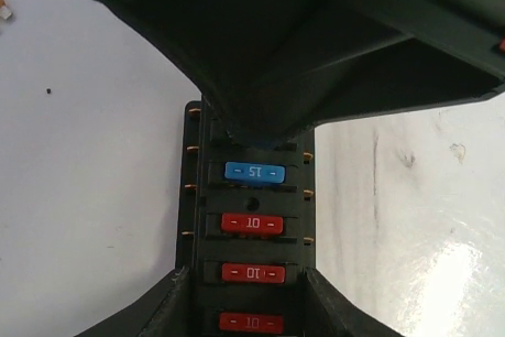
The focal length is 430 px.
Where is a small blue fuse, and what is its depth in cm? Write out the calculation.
Position in the image: (248, 172)
Endpoints: (224, 171), (284, 175)
Size in pixels = sqrt((284 - 224)^2 + (175 - 171)^2) = 60 px
Actual size: about 1.9 cm
Depth = focal length * actual size / size in pixels = 430 * 1.9 / 60 = 13.6 cm
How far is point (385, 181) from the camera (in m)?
0.180
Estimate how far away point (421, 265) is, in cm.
17.4
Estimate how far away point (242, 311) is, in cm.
13.4
